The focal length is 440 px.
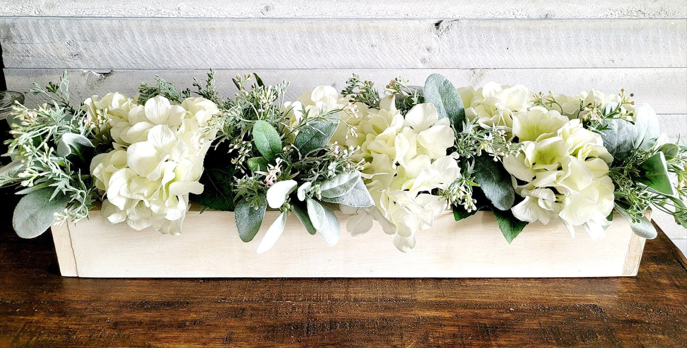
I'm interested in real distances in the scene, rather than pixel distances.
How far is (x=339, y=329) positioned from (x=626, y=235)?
1.42ft

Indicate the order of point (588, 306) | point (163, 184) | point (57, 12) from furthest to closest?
point (57, 12) > point (588, 306) > point (163, 184)

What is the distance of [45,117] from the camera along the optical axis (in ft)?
1.67

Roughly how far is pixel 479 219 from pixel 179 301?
42 centimetres

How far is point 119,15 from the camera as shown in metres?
0.76

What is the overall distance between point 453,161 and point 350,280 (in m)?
0.24

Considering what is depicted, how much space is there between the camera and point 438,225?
0.60 metres

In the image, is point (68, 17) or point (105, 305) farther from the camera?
point (68, 17)

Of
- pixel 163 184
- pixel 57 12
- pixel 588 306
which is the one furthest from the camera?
pixel 57 12

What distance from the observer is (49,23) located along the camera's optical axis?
753 millimetres

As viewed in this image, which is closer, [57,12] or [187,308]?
[187,308]

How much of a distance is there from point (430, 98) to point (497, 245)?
0.23 metres

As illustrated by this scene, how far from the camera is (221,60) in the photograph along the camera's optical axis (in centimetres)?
79

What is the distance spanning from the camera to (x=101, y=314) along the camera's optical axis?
0.55 metres

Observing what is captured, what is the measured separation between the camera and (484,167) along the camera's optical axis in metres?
0.57

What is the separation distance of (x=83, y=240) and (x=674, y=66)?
107 centimetres

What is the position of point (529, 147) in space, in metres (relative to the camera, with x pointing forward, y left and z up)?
(0.54, -0.23, 0.03)

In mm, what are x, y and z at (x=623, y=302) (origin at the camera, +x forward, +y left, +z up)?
(602, -388, -177)

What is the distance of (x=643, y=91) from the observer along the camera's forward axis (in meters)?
0.86

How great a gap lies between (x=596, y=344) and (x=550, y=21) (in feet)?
1.84

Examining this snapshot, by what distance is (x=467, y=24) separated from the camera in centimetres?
79

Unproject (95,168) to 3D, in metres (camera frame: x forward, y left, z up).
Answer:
(0.52, 0.29, 0.01)

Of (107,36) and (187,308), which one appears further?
(107,36)
